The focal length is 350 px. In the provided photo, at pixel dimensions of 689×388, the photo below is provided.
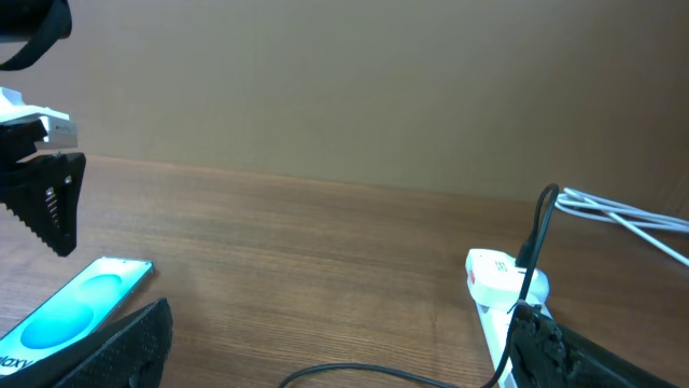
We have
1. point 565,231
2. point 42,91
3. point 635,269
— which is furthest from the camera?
point 42,91

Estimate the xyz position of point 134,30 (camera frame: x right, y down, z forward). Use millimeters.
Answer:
(-343, -269, 573)

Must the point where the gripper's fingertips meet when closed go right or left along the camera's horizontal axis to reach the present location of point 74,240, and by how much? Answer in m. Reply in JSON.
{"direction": "left", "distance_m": 0.215}

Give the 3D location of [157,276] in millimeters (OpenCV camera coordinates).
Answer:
(-200, 91, 379)

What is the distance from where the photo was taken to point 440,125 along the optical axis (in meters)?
0.582

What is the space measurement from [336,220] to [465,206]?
0.229m

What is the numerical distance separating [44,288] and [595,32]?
29.88 inches

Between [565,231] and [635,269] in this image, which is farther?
[565,231]

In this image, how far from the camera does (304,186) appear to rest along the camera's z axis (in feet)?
2.005

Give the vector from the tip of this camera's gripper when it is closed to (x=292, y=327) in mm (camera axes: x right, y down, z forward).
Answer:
(-46, 92, 234)

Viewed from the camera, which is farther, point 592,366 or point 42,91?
point 42,91

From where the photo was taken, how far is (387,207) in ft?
1.851

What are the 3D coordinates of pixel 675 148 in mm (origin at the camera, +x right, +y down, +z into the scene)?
(534, -71, 552)

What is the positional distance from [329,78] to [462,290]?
0.379 meters

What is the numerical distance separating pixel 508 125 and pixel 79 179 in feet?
1.882

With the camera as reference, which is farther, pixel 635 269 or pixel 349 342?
pixel 635 269

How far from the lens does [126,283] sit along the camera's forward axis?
35.2cm

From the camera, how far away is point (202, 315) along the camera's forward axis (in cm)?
33.4

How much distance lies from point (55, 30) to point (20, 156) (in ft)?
0.326

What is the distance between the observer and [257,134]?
626 mm

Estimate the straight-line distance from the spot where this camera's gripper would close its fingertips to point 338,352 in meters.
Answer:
0.236

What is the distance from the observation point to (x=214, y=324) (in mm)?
326

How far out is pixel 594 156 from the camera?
57.3 cm

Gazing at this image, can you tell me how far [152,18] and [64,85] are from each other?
22.7 cm

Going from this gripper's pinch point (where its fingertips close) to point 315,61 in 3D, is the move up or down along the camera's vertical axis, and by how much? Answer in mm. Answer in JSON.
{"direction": "up", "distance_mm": 246}

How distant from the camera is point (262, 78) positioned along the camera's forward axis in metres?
0.582

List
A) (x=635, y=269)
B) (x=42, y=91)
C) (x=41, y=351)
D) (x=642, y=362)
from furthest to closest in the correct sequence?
(x=42, y=91) → (x=635, y=269) → (x=642, y=362) → (x=41, y=351)
